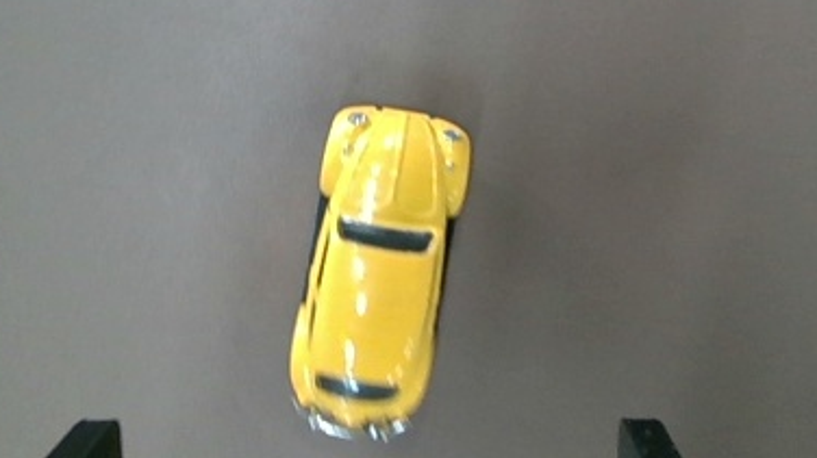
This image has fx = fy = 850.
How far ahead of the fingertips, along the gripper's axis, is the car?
Around 0.095 m.

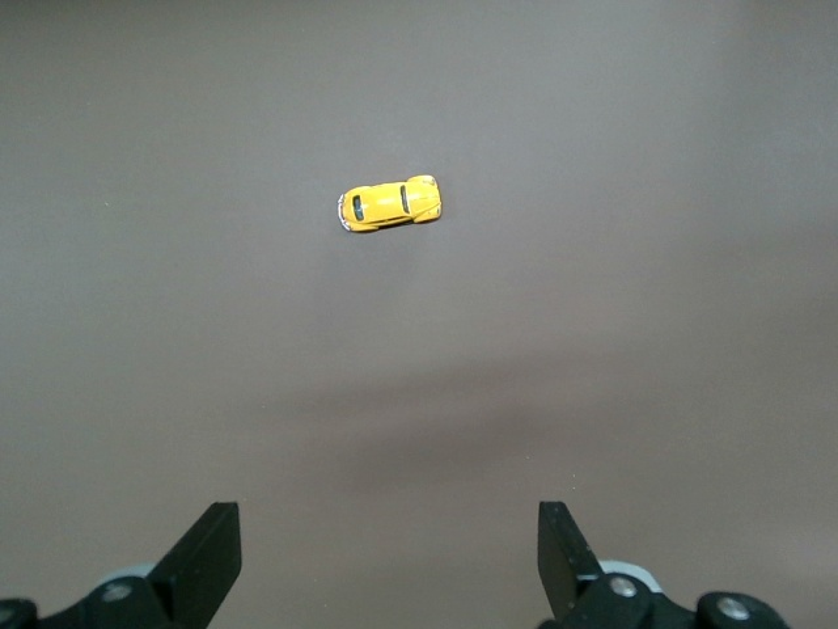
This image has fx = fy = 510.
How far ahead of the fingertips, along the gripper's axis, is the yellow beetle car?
Around 0.377 m.

